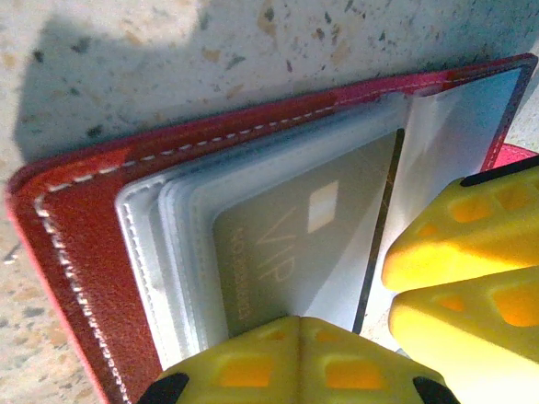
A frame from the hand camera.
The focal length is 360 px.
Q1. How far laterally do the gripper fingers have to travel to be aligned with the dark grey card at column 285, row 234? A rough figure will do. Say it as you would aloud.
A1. Left by three millimetres

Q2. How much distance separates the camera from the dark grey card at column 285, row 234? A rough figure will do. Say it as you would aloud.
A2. Seventy-five millimetres

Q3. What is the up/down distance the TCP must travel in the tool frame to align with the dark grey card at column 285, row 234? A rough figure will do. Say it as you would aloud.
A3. Up by thirty-three millimetres

